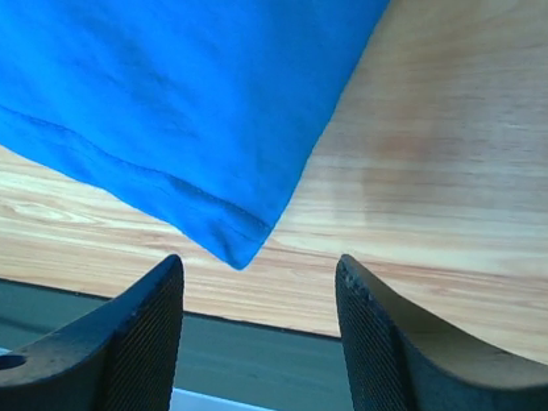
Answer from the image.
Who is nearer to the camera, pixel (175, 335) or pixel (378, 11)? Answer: Pixel (378, 11)
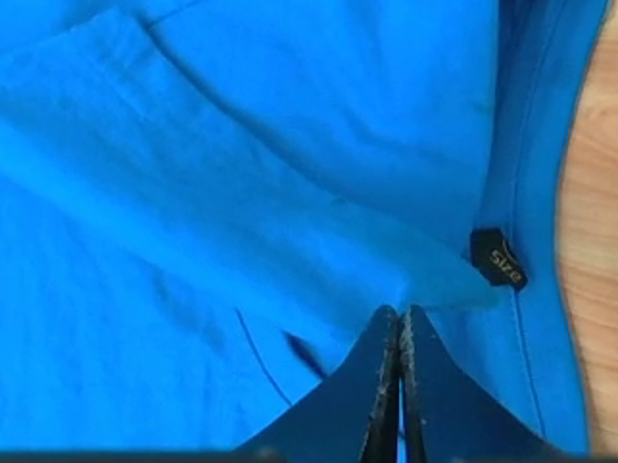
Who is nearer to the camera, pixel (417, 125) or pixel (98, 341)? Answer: Pixel (417, 125)
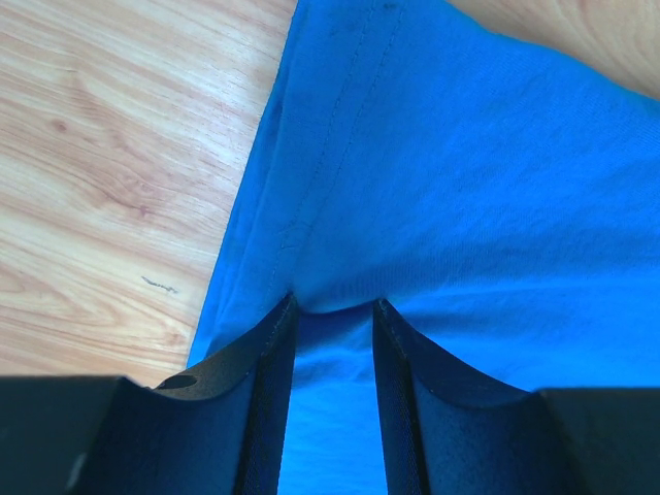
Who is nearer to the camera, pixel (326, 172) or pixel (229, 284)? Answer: Pixel (326, 172)
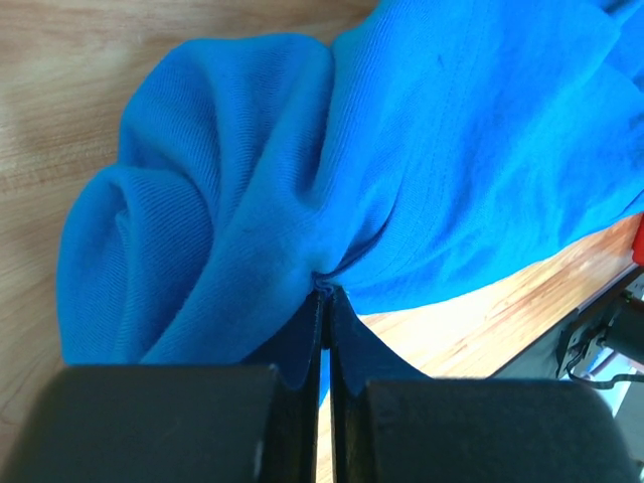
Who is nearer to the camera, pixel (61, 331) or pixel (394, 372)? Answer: Pixel (394, 372)
